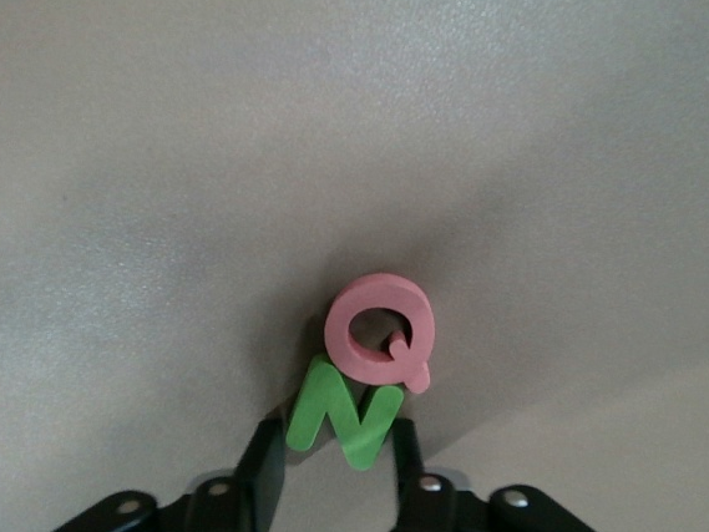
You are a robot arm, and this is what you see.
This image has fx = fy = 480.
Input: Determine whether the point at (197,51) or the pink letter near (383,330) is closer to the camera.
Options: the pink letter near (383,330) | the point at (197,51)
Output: the point at (197,51)
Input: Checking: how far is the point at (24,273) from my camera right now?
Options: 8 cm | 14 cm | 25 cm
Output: 14 cm
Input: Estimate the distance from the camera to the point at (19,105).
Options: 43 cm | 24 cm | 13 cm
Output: 13 cm
